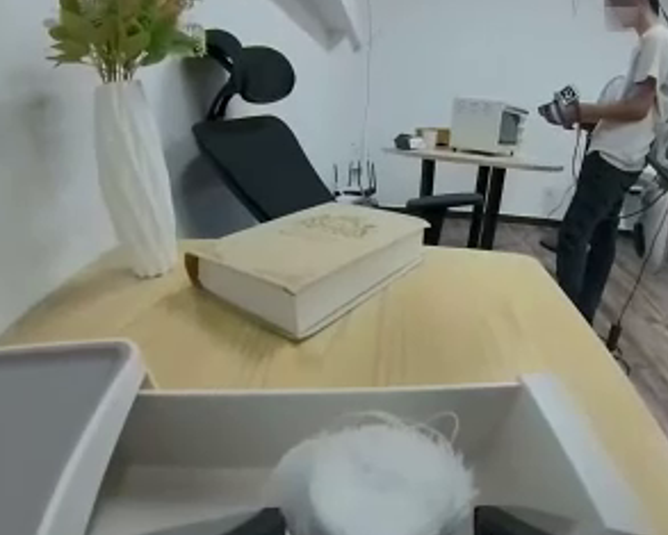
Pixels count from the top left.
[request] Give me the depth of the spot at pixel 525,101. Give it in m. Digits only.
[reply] 2.815
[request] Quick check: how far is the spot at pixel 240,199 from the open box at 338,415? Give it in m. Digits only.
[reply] 0.561
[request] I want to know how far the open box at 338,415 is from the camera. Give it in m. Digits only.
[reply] 0.132
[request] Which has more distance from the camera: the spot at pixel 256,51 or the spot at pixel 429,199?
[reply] spot at pixel 429,199
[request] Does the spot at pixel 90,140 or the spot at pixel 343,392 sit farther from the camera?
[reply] spot at pixel 90,140
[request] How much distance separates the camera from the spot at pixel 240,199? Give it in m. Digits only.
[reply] 0.634
